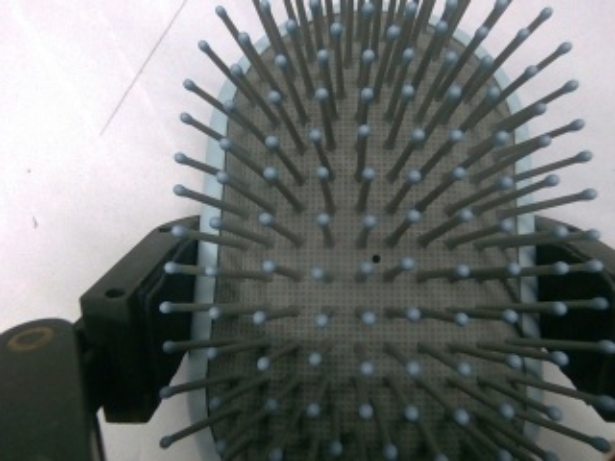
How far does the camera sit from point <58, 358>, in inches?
2.2 in
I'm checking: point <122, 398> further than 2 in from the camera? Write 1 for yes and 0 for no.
1
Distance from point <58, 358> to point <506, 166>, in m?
0.077 m
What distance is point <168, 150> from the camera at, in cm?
11.0 cm
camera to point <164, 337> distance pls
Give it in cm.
6.9 cm
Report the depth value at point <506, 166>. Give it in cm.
7.4 cm
